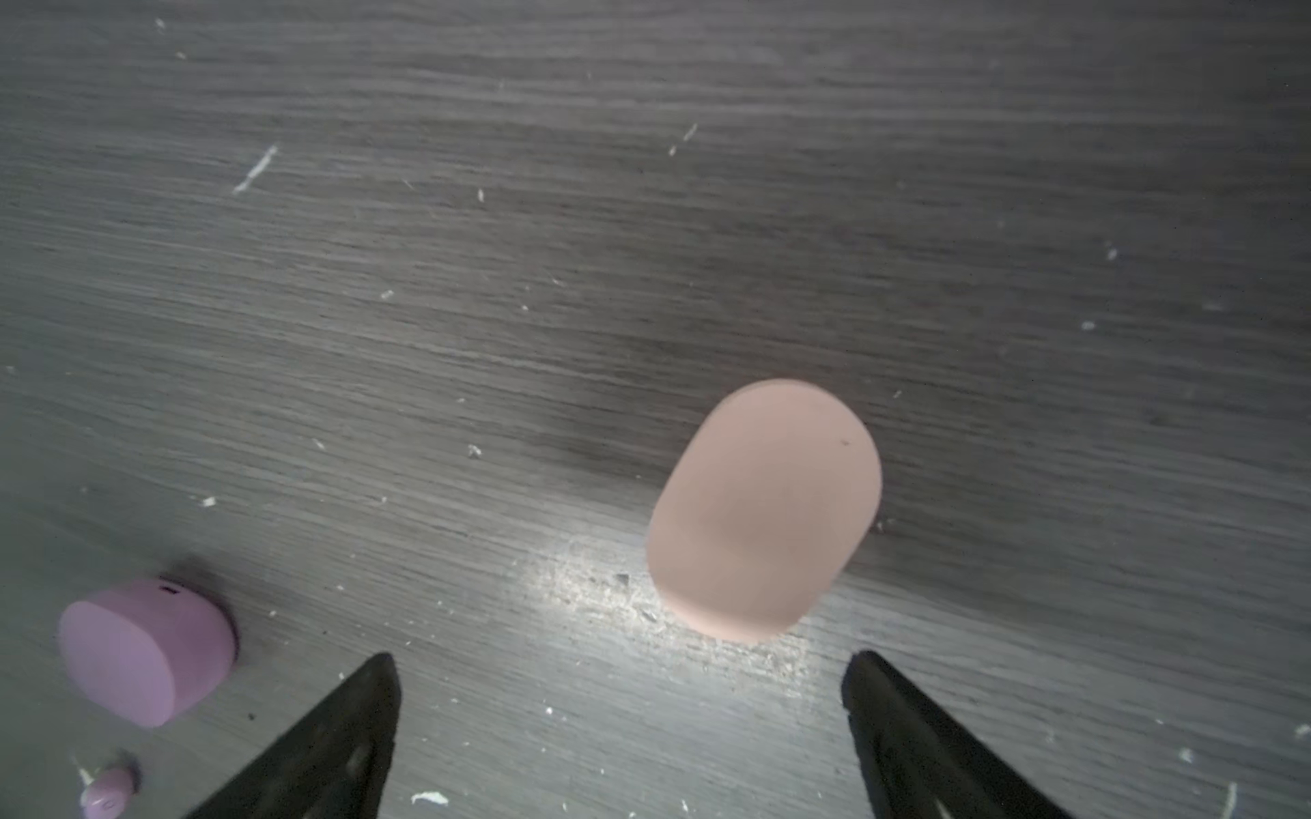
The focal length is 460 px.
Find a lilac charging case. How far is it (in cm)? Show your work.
Location: (147, 641)
Edges: (111, 589), (187, 709)
Span in the image = √((187 − 111)² + (709 − 589)²) = 142 px
Physical span ≈ 5.1 cm
Distance = focal length × physical span ÷ span in the image = 460 × 5.1 ÷ 142 = 16.5 cm
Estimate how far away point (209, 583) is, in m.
0.184
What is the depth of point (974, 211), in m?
0.104
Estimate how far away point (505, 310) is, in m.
0.136
